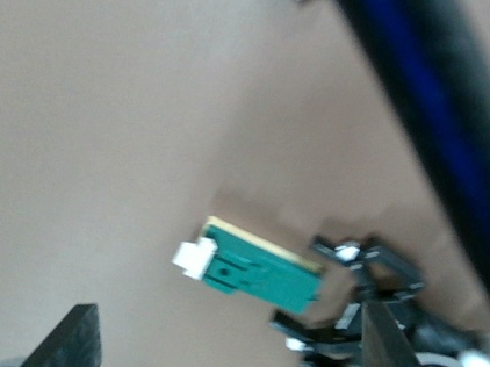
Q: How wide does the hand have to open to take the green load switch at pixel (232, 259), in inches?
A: 2.0 in
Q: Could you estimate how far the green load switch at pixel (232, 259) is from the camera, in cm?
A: 39.2 cm
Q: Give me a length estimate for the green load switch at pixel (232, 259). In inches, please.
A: 4.9 in
